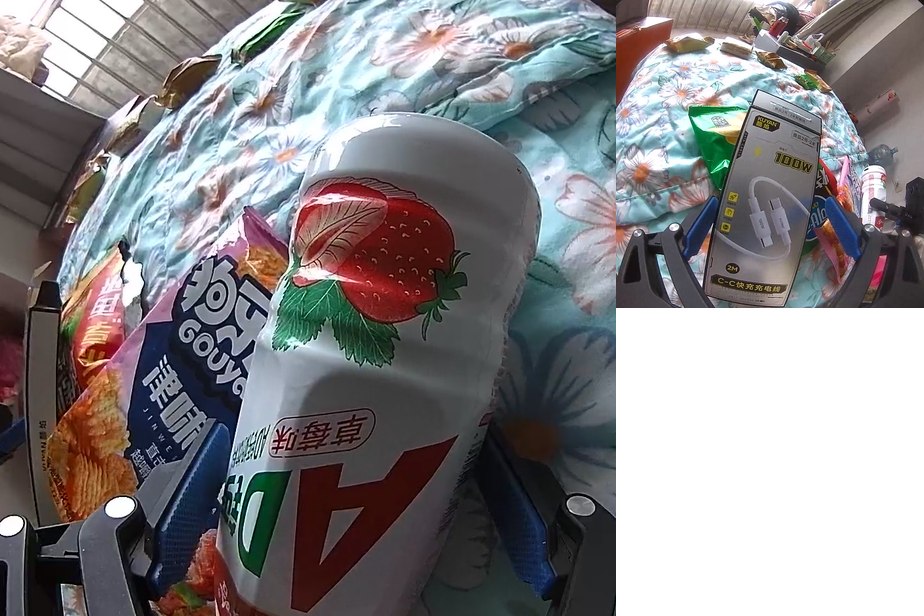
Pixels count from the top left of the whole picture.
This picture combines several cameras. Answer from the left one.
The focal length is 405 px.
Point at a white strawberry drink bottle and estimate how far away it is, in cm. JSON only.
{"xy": [380, 379], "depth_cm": 7.7}
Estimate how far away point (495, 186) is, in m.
0.083
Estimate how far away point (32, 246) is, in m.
1.076
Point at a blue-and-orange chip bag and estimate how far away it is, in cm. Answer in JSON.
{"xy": [156, 392], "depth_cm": 16.6}
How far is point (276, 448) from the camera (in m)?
0.080
